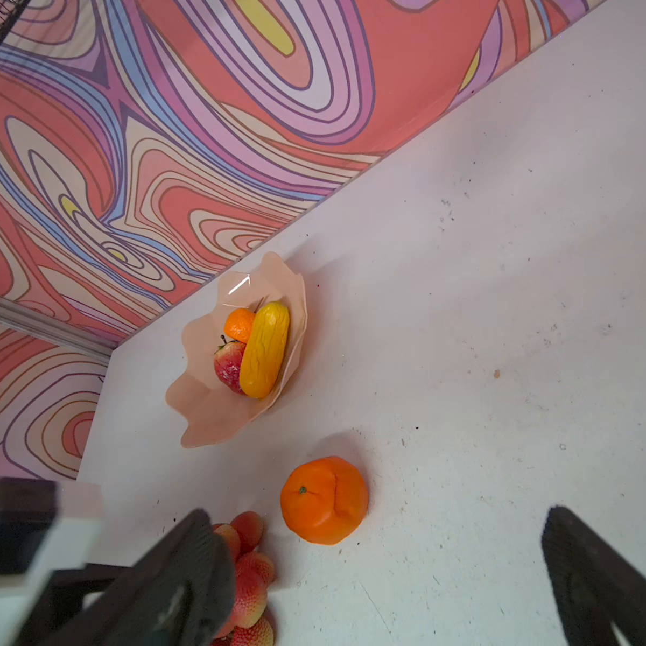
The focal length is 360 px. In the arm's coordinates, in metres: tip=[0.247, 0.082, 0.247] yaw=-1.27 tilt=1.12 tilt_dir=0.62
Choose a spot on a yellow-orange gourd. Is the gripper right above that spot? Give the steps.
Yellow-orange gourd: at (266, 346)
Where the gripper would land: (546, 548)
Error right in the picture: about -0.283 m
Error up in the picture: about 0.219 m
Picture right, in the arm's axes = (cos(yaw), sin(yaw)) = (cos(-1.27), sin(-1.27)) = (0.296, -0.955)
Picture up, in the arm's axes = (-sin(yaw), cos(yaw)) = (0.955, 0.296)
Move = error right * picture right + error up * picture up = -0.283 * (0.296, -0.955) + 0.219 * (0.955, 0.296) = (0.125, 0.335) m
Target = tip + move = (0.247, 0.082) + (0.125, 0.335) = (0.372, 0.417) m
Distance to move = sqrt(0.125^2 + 0.335^2) = 0.358 m
Lined up (within 0.02 m)? 0.358 >= 0.02, so no
